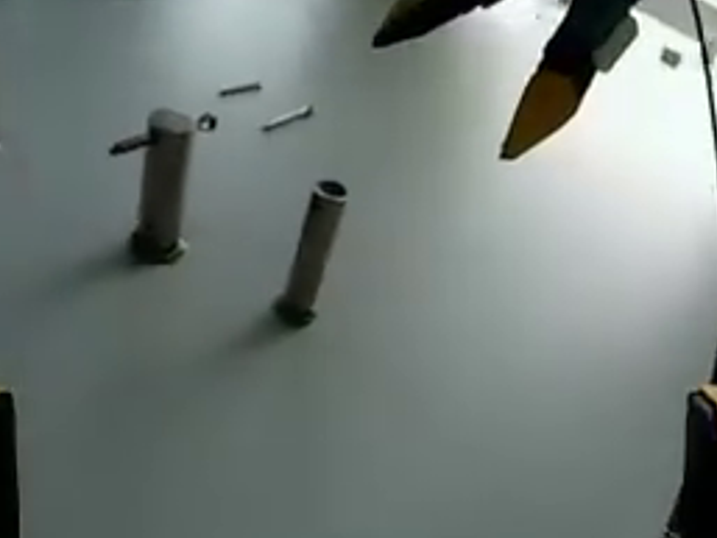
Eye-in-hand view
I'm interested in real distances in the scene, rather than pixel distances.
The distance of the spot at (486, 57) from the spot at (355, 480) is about 567 millimeters.
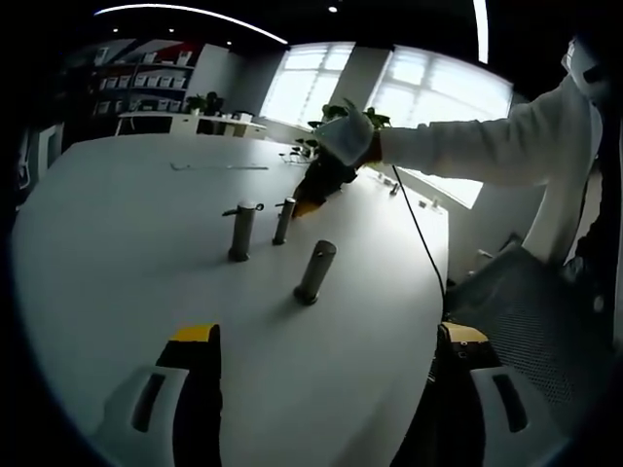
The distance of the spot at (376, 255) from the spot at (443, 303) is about 149 millimeters.
